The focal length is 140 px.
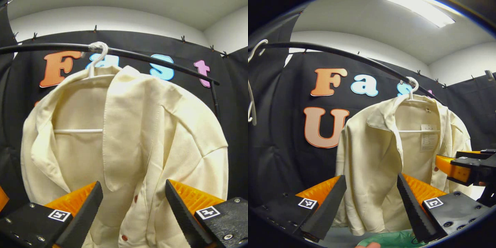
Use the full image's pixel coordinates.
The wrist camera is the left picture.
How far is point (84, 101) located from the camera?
0.246m

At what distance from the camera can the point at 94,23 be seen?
1.232 m

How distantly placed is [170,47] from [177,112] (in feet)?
3.527

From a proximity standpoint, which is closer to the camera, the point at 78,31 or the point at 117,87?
the point at 117,87

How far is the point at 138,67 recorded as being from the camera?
858 mm

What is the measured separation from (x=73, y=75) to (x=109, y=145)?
0.166 meters

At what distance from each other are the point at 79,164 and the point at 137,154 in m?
0.125

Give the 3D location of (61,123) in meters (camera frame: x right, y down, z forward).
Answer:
(-0.128, -0.001, 0.250)

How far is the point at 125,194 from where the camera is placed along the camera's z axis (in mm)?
208

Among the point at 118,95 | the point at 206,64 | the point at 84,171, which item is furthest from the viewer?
the point at 206,64

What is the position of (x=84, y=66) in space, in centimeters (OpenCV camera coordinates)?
(-27.8, -44.7, 80.6)

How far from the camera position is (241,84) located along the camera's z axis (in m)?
0.852

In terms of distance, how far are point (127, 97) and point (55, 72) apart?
83.1 centimetres

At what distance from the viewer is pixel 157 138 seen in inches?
6.94

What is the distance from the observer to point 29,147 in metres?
0.235

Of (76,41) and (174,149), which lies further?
(76,41)

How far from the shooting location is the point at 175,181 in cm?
13.7
